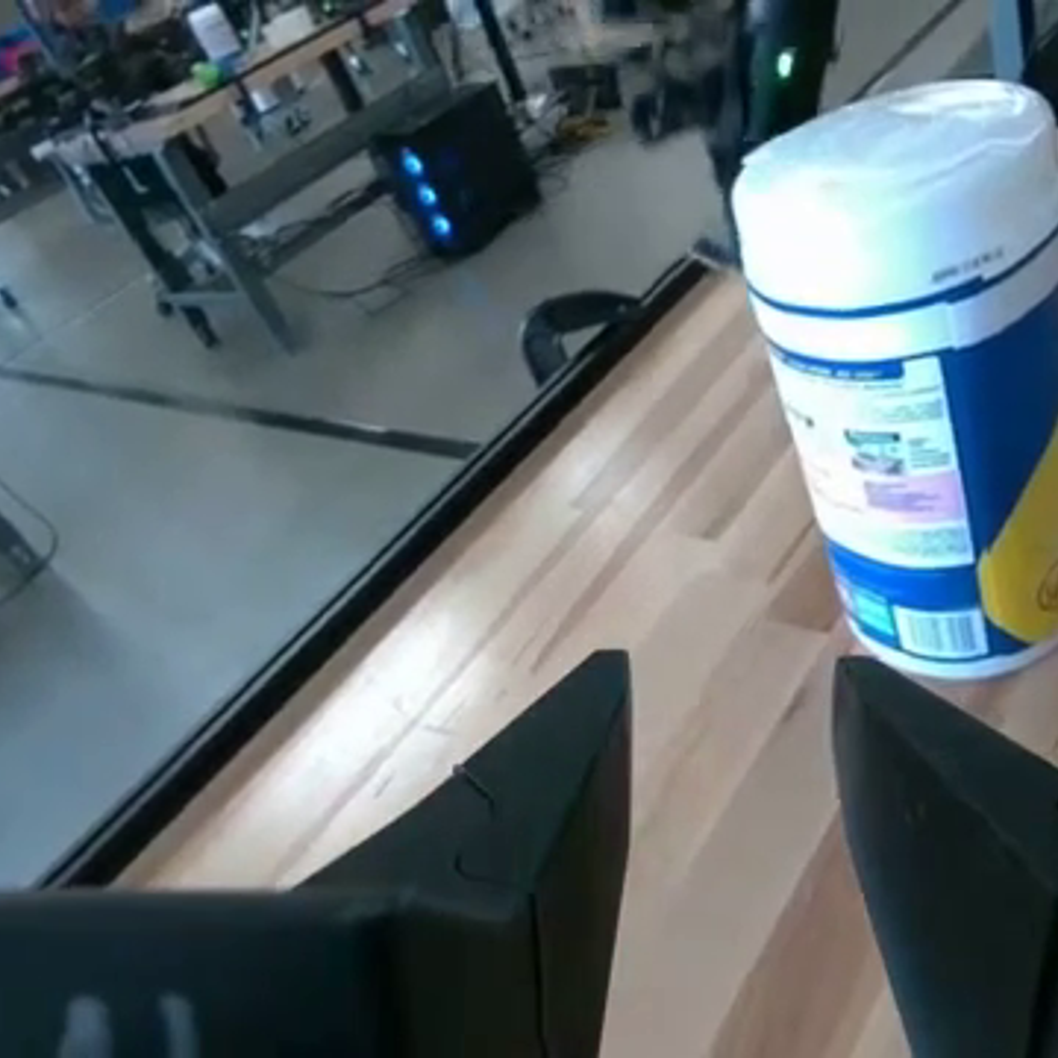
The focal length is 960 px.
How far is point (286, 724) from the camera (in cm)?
53.6
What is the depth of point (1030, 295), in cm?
29.7
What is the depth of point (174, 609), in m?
2.67
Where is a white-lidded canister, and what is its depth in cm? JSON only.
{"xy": [933, 383], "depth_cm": 30.4}
